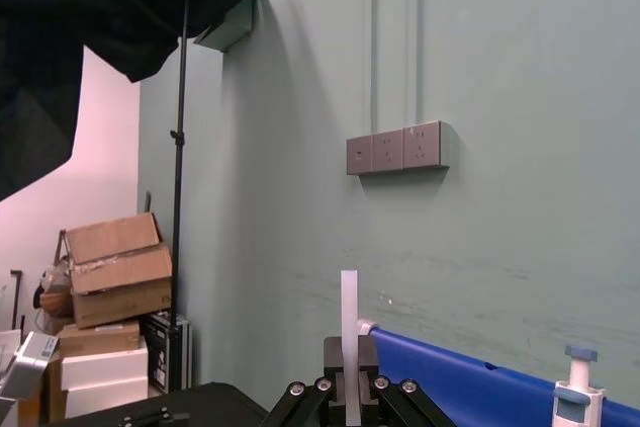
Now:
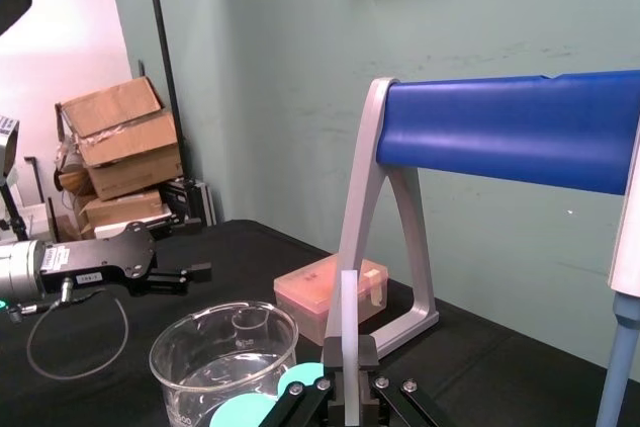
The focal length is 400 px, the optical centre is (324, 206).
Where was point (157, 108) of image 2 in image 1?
[155, 242]
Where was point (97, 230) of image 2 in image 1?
[66, 361]
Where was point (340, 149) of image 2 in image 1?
[325, 315]
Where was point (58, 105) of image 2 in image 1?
[62, 231]
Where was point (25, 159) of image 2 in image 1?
[11, 272]
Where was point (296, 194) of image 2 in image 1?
[278, 350]
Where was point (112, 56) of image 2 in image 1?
[123, 184]
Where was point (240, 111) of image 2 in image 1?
[234, 260]
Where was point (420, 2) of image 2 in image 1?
[404, 207]
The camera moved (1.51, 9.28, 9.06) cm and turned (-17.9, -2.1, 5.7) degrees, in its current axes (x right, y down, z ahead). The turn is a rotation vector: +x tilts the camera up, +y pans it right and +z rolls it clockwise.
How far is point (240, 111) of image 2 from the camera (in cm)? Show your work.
Same point in image 1: (234, 260)
Lens distortion: small
With the camera's turn undone = (234, 260) rotated by (17.9, 2.1, -5.7) degrees = (249, 142)
Parallax in y = 142 - 111 = 31 px
Pixels from centre = 142 - 206 = -64 px
Depth = (focal length × move down - pixels from centre × move ahead) / parallax = (400 × 9.28 - (-64) × 9.06) / 31 = (3712 - (-579.84)) / 31 = 4291.84 / 31 = 138.4 cm
